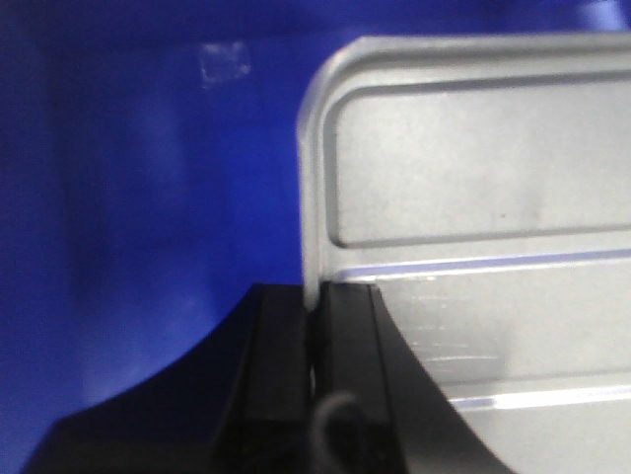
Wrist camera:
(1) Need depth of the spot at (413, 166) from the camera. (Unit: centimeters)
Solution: 13.1 centimeters
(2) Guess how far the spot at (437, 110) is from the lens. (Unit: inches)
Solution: 5.0 inches
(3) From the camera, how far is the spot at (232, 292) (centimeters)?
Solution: 29.9 centimeters
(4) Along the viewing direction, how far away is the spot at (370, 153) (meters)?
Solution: 0.126 meters
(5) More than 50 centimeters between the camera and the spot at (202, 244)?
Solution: No
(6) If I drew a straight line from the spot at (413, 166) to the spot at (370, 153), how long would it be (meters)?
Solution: 0.014 meters
